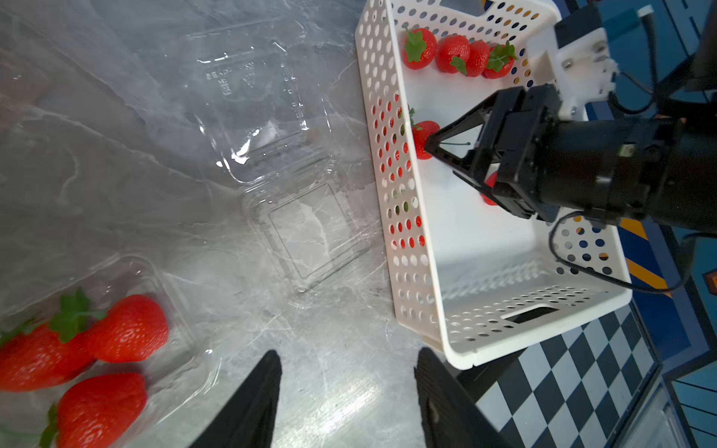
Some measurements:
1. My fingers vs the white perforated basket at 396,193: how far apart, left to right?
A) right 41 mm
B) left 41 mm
A
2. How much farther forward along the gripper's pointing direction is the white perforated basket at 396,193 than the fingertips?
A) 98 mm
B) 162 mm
B
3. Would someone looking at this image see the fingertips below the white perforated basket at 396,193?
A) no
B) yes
B
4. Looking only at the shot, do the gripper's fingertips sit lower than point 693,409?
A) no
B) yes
A
